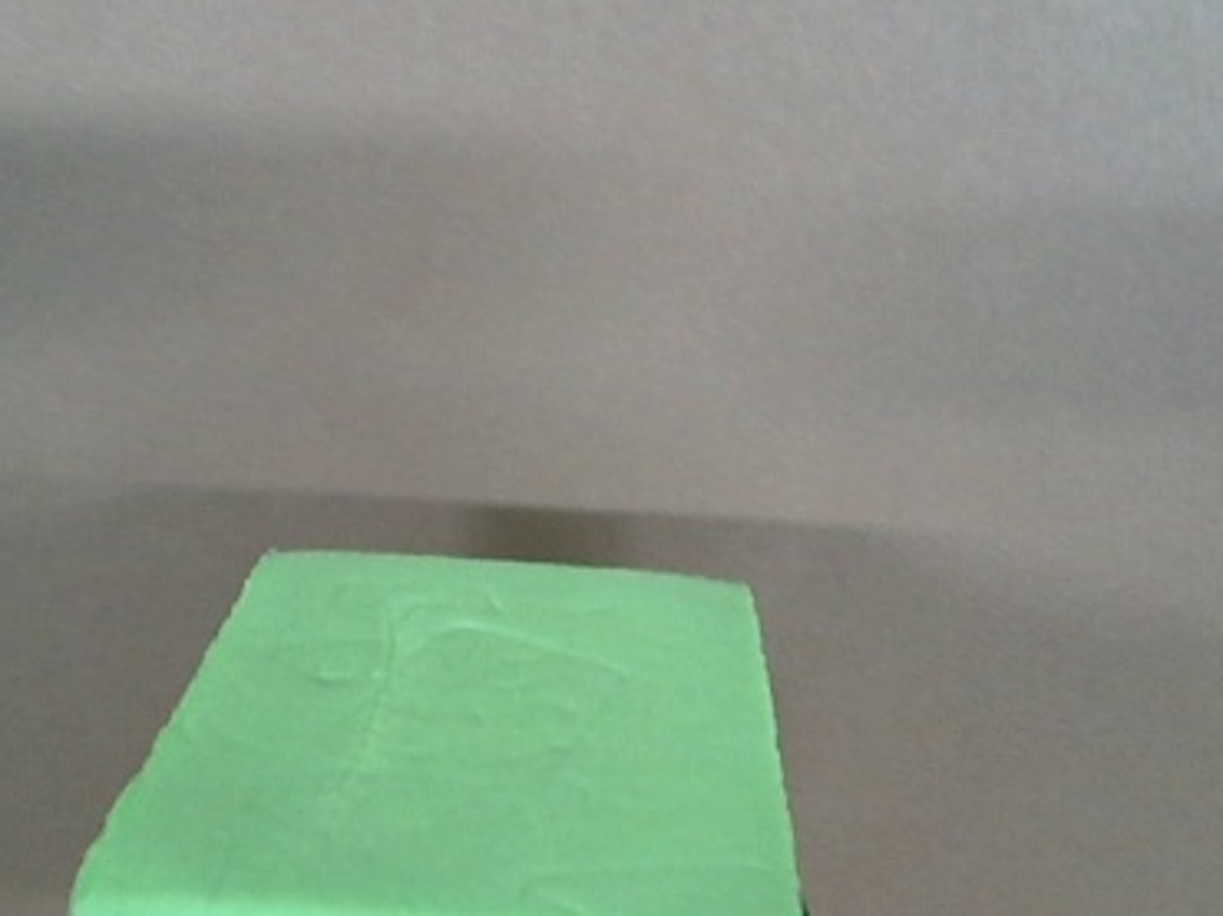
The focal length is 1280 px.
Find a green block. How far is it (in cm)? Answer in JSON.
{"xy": [441, 911], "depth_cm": 10.5}
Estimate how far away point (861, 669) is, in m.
0.205
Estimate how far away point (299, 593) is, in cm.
14.7
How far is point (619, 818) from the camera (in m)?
0.116
